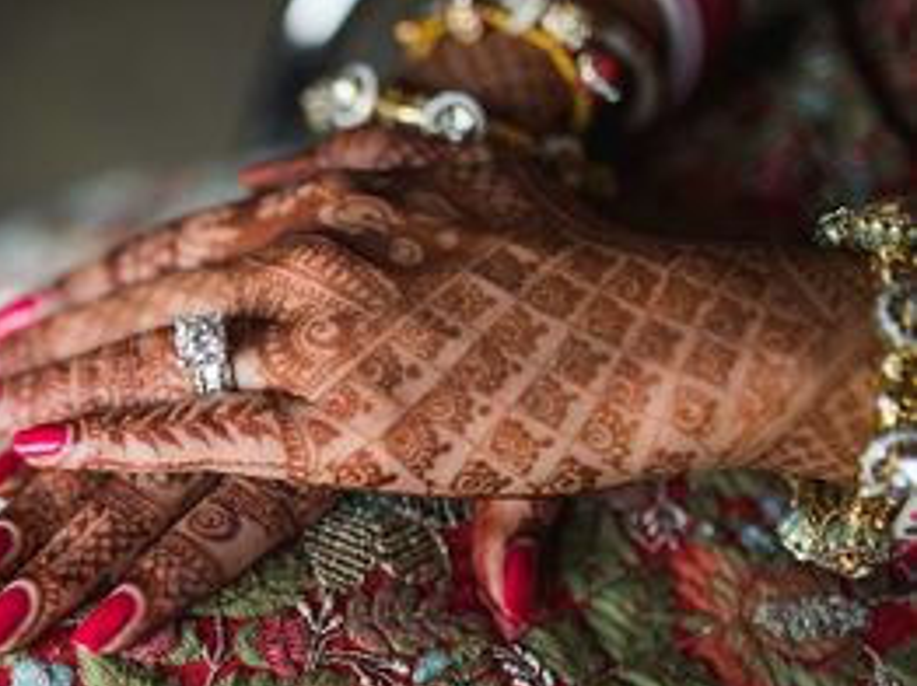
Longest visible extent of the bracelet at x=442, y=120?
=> about 66 mm
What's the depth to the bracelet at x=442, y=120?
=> about 519 mm
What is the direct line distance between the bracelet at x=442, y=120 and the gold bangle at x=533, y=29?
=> about 37 mm
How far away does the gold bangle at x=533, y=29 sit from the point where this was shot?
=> about 539 mm
